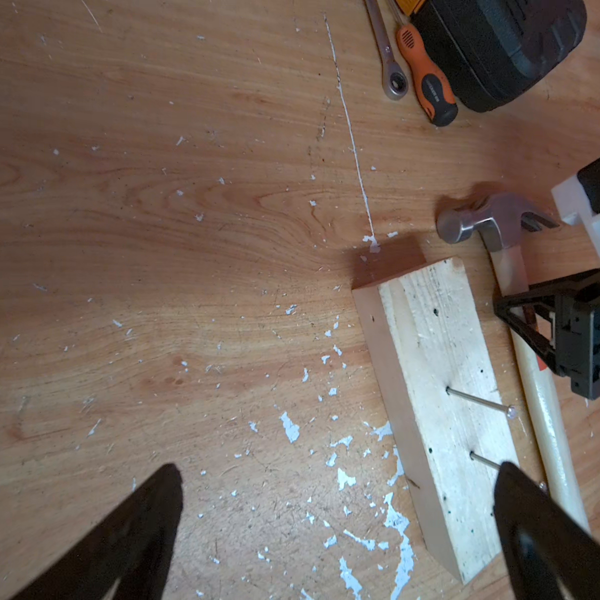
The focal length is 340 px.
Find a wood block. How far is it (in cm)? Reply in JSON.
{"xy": [417, 309], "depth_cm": 23.2}
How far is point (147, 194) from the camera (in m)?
0.203
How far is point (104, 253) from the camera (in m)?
0.191
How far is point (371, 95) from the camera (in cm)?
28.1
